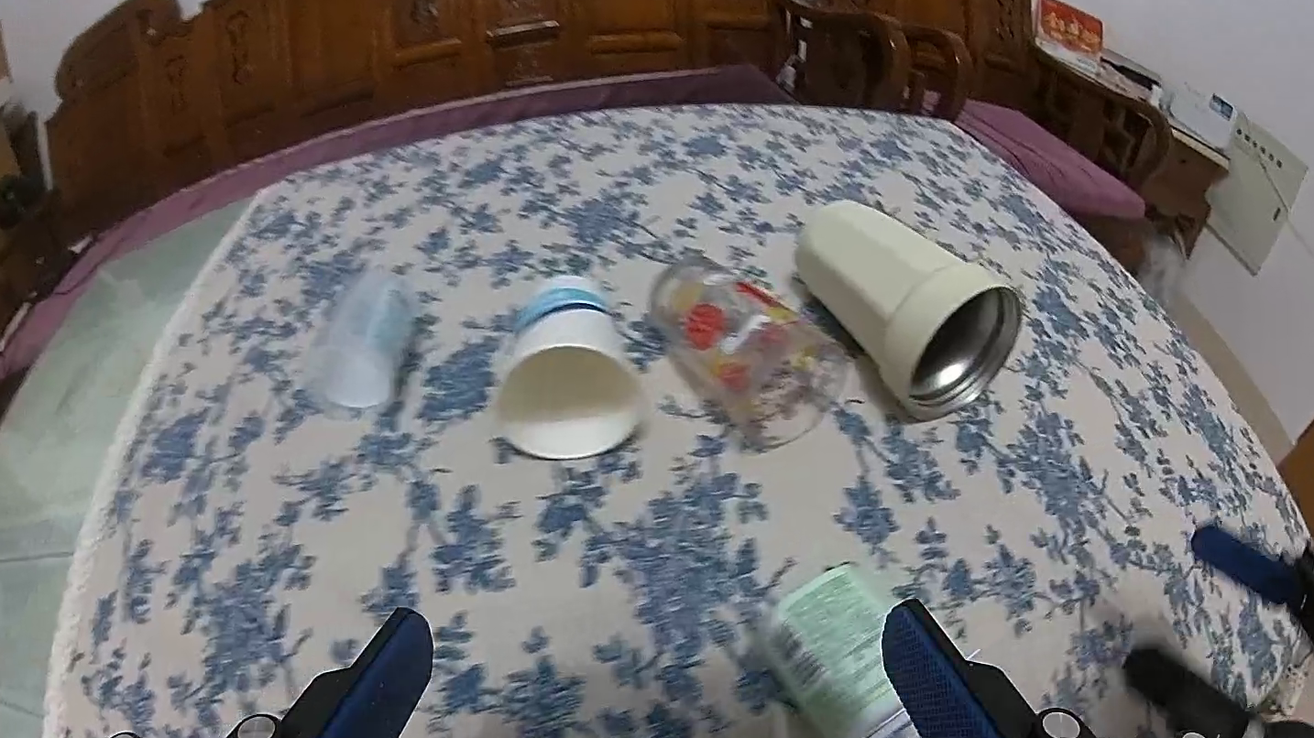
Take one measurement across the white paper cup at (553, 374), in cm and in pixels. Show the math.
Real size ≈ 6.4 cm
Endpoints: (495, 399), (621, 347)
Size in pixels = √((621 − 495)² + (399 − 347)²) = 136 px
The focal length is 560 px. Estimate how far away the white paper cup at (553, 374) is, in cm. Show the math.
Depth = focal length × real size / size in pixels = 560 × 6.4 / 136 = 26.4 cm
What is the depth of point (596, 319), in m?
0.273
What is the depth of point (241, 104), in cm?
90.1
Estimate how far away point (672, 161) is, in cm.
51.1
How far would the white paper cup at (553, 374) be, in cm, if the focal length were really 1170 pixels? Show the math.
Depth = focal length × real size / size in pixels = 1170 × 6.4 / 136 = 55.1 cm
